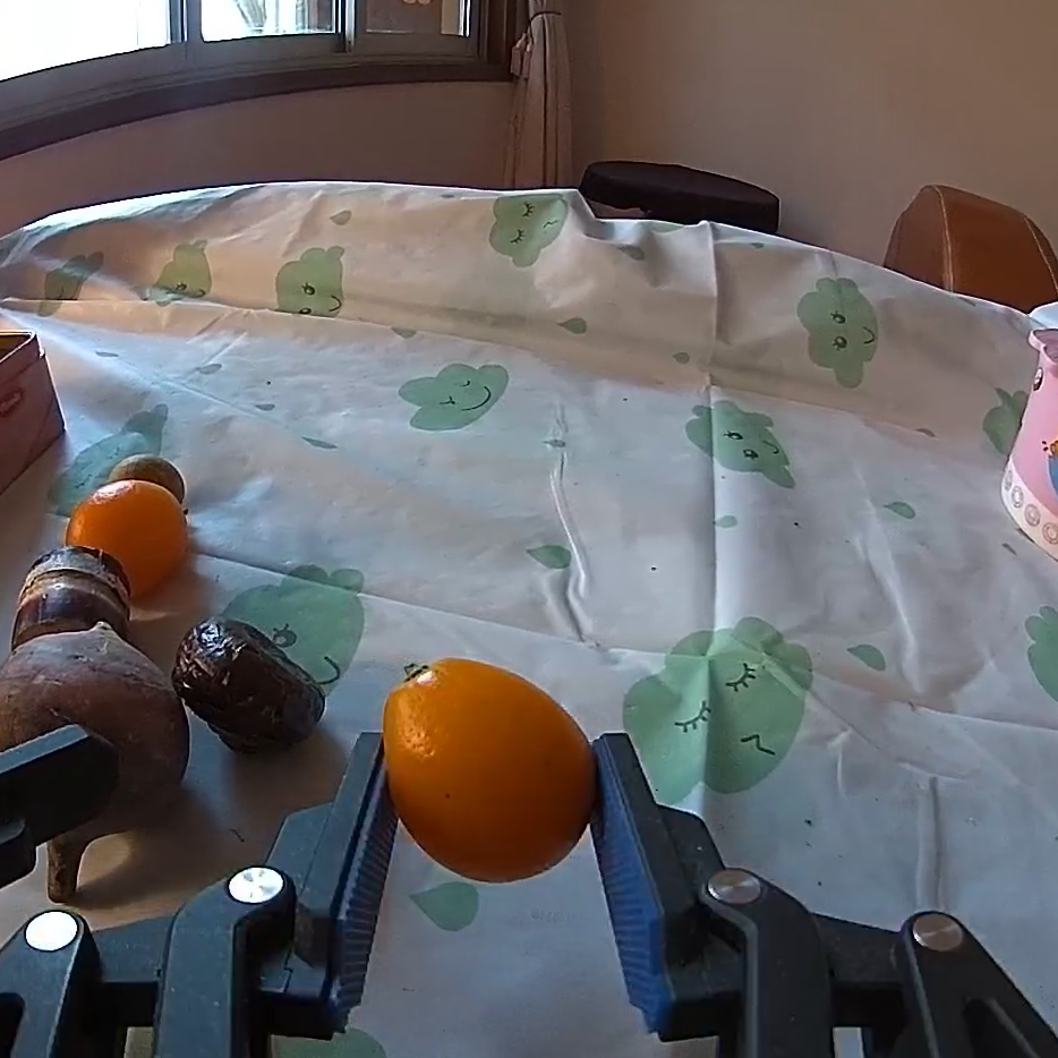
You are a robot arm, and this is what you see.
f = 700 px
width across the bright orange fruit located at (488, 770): 0.032 m.
